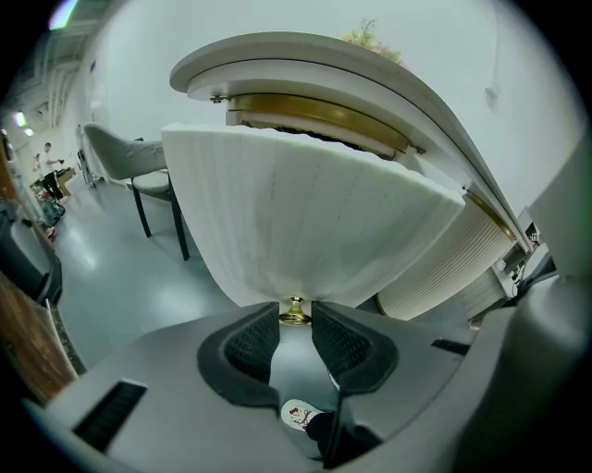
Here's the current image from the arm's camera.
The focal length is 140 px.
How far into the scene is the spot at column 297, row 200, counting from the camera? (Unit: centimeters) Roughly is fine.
7 centimeters
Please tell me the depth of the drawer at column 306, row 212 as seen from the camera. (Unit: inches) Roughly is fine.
3 inches
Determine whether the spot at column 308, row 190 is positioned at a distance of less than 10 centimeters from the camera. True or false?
True
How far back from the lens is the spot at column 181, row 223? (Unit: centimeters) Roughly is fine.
62 centimeters
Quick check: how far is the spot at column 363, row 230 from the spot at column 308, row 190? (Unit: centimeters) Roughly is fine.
3 centimeters
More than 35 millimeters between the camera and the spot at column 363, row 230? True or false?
True
